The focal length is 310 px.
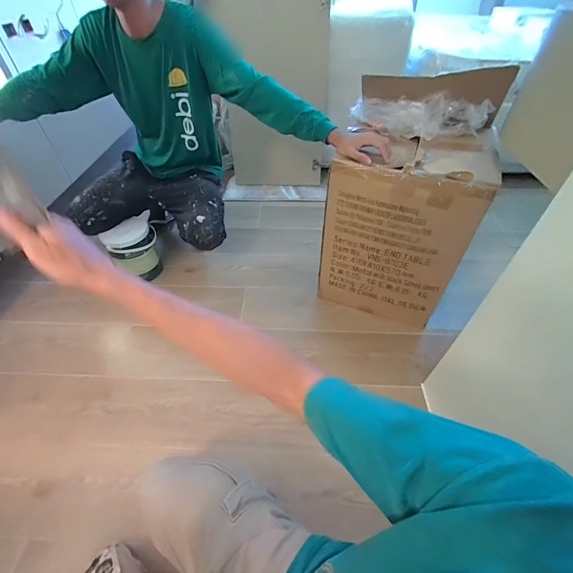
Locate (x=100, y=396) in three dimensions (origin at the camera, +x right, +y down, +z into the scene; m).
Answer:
(-0.587, 0.349, 0.982)

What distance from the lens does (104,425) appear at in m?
0.93

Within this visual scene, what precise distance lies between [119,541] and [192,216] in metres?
0.93

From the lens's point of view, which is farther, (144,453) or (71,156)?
(71,156)

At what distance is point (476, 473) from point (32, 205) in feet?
1.52

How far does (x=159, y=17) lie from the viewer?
0.89 metres

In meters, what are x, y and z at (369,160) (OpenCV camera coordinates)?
(0.217, -0.330, 0.818)

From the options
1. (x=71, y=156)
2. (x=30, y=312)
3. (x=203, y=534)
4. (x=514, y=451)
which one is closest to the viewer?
(x=514, y=451)

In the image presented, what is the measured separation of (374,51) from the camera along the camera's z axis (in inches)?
53.37

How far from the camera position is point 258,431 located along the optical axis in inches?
35.04

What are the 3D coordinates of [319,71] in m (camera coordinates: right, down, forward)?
(0.156, -1.030, 1.490)

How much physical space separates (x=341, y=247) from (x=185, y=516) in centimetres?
81.6

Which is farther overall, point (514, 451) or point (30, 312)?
point (30, 312)

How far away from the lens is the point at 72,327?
1.14 m

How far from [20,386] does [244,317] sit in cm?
75.5

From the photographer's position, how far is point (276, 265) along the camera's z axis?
4.797ft

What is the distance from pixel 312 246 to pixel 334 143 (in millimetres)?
582

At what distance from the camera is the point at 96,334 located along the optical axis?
43.54 inches

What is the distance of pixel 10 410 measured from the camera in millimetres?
953

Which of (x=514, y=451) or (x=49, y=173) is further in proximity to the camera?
(x=49, y=173)

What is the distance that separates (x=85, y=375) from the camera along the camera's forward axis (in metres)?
1.02

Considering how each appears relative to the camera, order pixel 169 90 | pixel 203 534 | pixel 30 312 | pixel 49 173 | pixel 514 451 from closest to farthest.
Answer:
pixel 514 451 < pixel 203 534 < pixel 169 90 < pixel 30 312 < pixel 49 173

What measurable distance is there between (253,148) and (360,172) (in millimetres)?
1224
